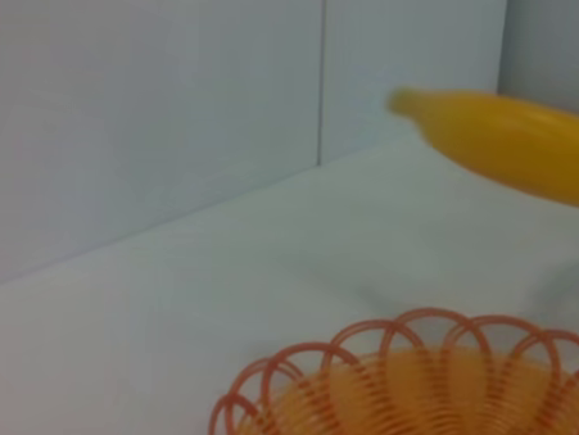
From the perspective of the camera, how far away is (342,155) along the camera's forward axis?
2.466 feet

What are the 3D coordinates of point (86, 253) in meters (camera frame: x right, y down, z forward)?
(-0.142, 0.025, 0.542)

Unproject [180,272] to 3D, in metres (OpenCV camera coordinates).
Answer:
(-0.073, 0.037, 0.517)

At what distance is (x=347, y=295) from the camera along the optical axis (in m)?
0.488

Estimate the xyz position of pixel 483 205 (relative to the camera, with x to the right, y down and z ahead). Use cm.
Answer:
(15.5, -0.9, 63.7)

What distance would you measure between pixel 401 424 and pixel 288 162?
1.244 feet

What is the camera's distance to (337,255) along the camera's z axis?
54.3 cm

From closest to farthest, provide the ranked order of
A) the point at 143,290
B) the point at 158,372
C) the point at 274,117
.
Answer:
the point at 158,372
the point at 143,290
the point at 274,117

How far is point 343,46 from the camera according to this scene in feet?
2.315

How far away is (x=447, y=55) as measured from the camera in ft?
2.805

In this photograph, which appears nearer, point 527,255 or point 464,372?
point 464,372

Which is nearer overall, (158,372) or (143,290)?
(158,372)

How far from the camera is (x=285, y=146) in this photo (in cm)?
68.0

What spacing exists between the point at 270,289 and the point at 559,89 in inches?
22.75

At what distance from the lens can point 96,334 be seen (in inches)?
17.35

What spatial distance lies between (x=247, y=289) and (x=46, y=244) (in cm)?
13.7

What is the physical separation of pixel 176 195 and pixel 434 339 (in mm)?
243

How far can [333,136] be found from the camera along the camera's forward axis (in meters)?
0.731

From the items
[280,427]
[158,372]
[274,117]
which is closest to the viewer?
[280,427]

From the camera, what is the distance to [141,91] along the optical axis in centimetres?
53.9

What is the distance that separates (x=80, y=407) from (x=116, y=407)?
1.7 centimetres

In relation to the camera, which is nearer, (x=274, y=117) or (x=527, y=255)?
(x=527, y=255)

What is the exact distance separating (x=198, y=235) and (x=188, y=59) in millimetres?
129
